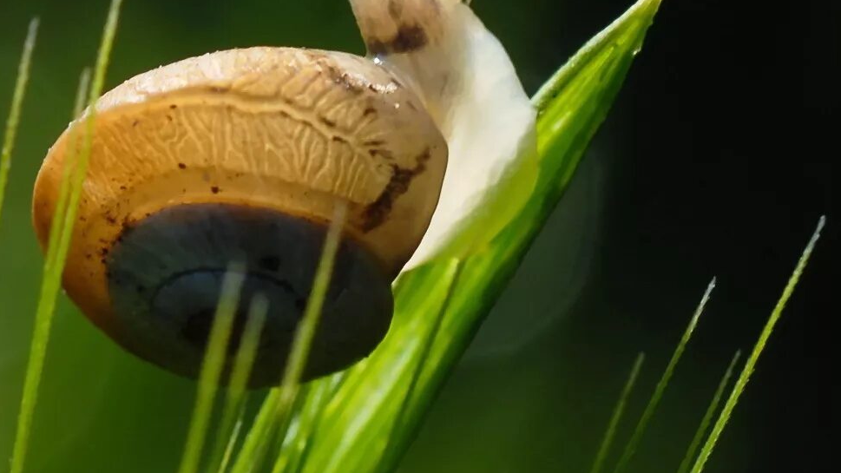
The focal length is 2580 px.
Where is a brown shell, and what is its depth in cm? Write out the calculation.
Location: (246, 153)
Edge pixels: (33, 188), (437, 131)
Span in the image = √((437 - 33)² + (188 - 131)²) = 408 px
Actual span ≈ 1.2 cm
Depth = focal length × actual span / span in the image = 2580 × 1.2 / 408 = 7.6 cm
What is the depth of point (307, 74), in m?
0.076
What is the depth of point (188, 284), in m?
0.076
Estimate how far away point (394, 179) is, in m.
0.077
